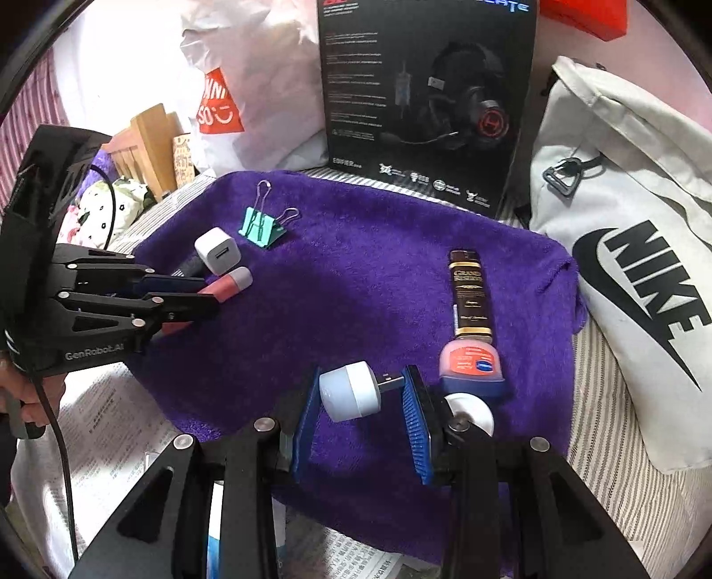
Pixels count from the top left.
How far back from the lens is the pink jar located at [469, 360]? It's roughly 131 mm from the lens.
What distance is the white USB night light located at [351, 392] from the camera at? Roughly 105 mm.
What's the distance from my viewpoint to the teal binder clip located at [260, 229]? Maybe 215 mm.
How far back from the lens is the spot at [435, 348]? Around 158 mm.
Is the white disc located at [472, 412] at a shallower depth than the purple towel located at [356, 289]? Answer yes or no. yes
Which one is more in the foreground, the white charger plug located at [218, 252] or the spot at [199, 213]? Should be the white charger plug located at [218, 252].
At what distance from the camera does the brown sachet located at [472, 293] appear? It's roughly 170 mm from the lens.
